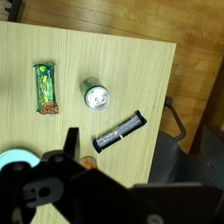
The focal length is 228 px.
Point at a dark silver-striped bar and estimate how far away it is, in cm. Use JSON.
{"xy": [119, 132], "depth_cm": 63.0}
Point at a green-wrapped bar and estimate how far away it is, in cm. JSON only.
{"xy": [45, 89], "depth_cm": 54.5}
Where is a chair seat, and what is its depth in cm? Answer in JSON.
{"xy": [167, 155], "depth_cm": 100.6}
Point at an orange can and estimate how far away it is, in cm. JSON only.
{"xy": [89, 162], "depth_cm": 63.7}
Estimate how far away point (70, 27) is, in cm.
110.8
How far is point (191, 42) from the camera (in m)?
1.211
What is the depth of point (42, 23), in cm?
108.7
